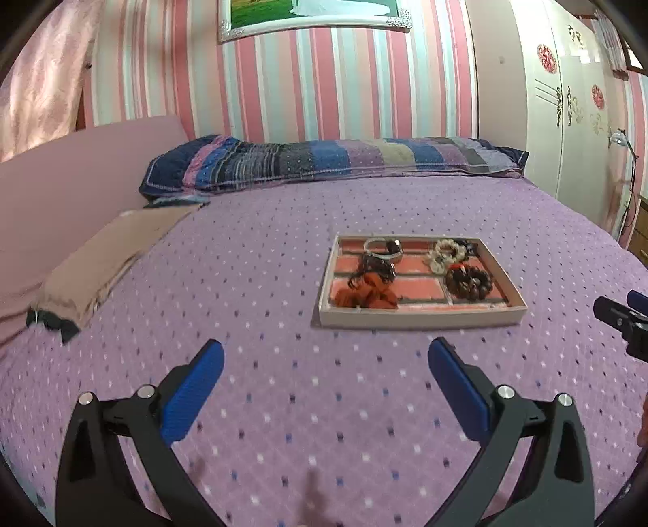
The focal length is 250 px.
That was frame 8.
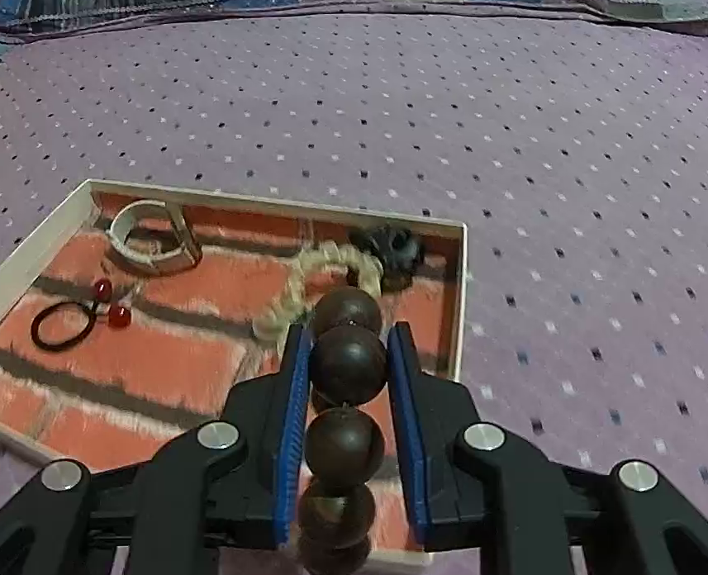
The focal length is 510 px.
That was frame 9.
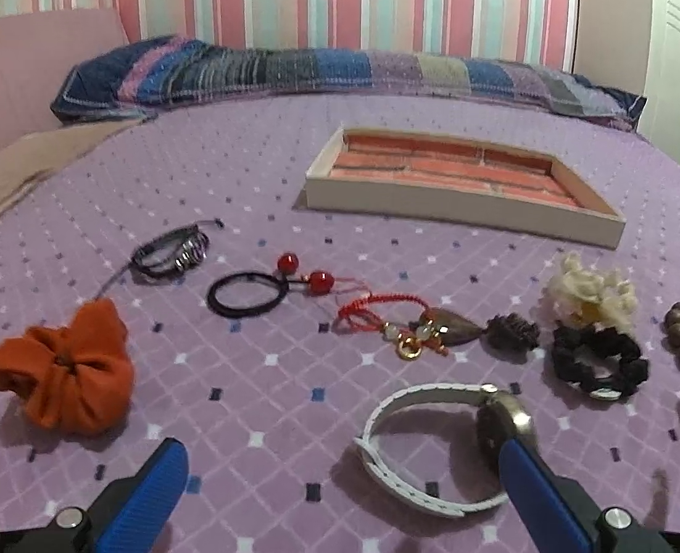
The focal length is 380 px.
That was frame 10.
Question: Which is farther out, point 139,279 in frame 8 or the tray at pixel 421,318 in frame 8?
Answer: point 139,279 in frame 8

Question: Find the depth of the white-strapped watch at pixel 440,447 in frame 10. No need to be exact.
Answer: 6 in

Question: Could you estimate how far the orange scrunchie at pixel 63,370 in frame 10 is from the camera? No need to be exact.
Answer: 6 in

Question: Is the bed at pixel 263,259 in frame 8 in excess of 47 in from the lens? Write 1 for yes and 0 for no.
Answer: 0

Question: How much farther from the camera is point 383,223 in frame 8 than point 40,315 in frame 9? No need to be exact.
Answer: 12 in

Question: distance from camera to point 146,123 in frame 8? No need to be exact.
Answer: 41 in

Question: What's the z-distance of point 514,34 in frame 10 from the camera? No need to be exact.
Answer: 58 in

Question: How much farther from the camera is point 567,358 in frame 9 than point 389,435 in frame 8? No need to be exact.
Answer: 4 in

